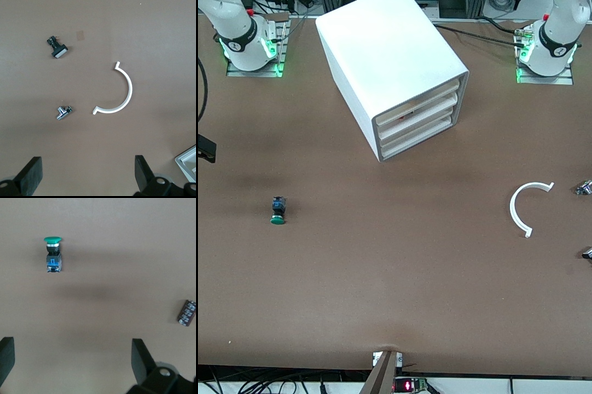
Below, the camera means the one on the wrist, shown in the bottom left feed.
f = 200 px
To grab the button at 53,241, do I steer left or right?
Left.
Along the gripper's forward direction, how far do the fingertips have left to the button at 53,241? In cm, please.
Approximately 29.0 cm.
